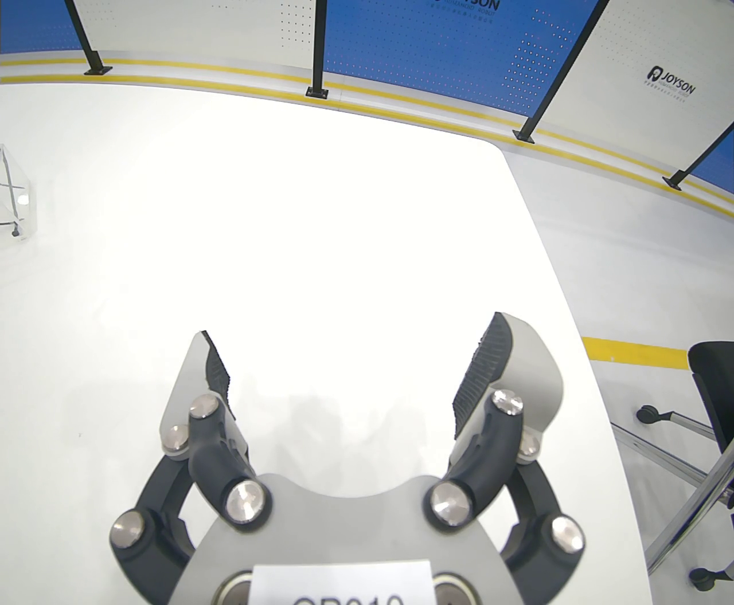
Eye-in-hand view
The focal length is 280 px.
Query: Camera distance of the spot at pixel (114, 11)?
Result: 114.5 centimetres.
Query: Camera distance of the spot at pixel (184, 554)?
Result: 6.1 centimetres.
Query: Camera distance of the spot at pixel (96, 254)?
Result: 22.7 centimetres.
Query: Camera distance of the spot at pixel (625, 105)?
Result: 172.0 centimetres.
